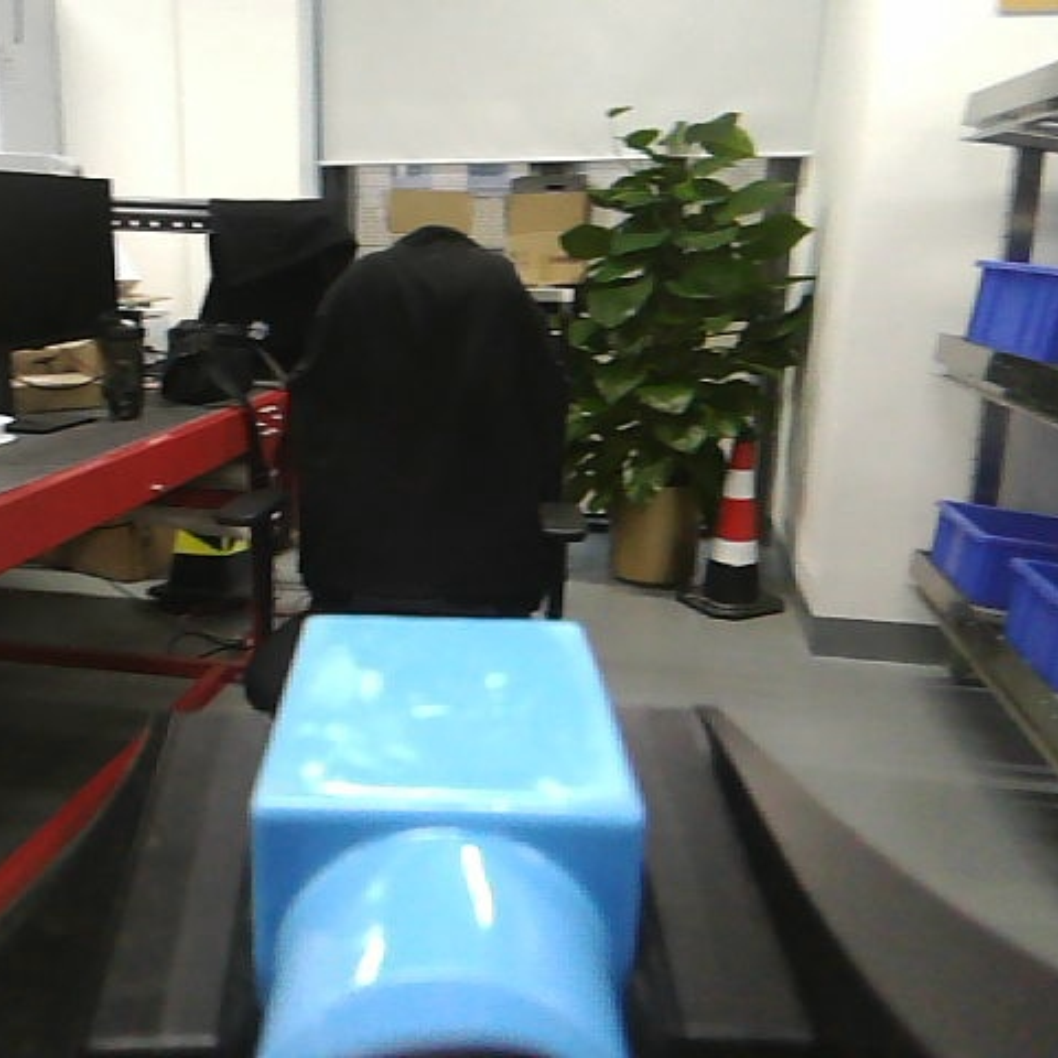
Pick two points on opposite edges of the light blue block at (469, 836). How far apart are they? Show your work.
True size ≈ 2.9 cm
Opposite edges: (250, 836), (646, 836)
Size in pixels = 646 - 250 = 396 px
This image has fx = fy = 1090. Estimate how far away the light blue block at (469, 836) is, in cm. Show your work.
Depth = focal length × true size / size in pixels = 1090 × 2.9 / 396 = 8.0 cm
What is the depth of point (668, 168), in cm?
324.6
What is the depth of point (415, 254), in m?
2.152
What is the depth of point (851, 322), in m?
2.707
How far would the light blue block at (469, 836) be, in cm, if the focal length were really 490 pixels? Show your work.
Depth = focal length × true size / size in pixels = 490 × 2.9 / 396 = 3.6 cm
